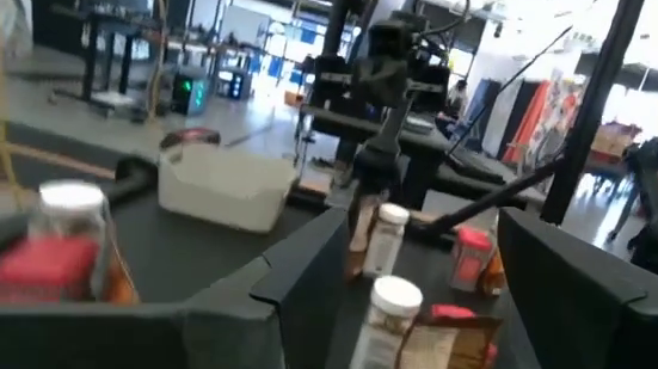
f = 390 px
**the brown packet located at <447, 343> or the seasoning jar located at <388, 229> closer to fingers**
The brown packet

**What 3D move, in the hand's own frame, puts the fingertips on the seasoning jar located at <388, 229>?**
Left by 0.7 cm, down by 22.0 cm, forward by 38.6 cm

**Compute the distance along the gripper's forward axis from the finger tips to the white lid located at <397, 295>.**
Approximately 18.3 cm

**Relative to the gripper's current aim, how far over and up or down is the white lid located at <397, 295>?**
Left by 0.0 cm, down by 17.0 cm

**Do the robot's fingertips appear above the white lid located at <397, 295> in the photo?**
Yes

